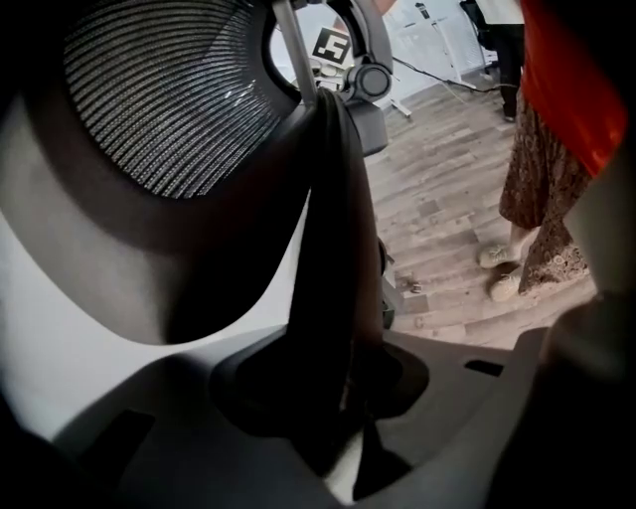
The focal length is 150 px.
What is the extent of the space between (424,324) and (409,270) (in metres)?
0.334

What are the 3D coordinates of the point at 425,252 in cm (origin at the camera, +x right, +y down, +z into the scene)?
(67.4, -1.5, 81.8)

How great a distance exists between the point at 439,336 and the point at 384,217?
888 mm

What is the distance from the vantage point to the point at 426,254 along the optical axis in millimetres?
811

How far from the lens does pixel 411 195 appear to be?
97.8 centimetres

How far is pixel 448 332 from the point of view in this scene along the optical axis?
596mm

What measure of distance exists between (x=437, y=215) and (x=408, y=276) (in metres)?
0.454

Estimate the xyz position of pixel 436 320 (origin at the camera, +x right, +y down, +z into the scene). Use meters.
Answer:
(0.657, 0.366, 0.661)

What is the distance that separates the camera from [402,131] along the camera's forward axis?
1184 millimetres

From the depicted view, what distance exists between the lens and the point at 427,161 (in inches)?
37.02

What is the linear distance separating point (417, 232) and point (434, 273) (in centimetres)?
29.9

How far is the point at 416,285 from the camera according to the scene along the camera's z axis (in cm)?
80.1

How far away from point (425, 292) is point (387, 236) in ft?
1.551

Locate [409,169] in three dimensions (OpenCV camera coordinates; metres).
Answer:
(0.771, -0.711, 1.041)

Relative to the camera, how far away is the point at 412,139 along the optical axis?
42.62 inches

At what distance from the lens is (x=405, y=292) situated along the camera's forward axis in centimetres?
83.4

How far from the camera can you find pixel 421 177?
951mm

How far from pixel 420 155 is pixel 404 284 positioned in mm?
1099
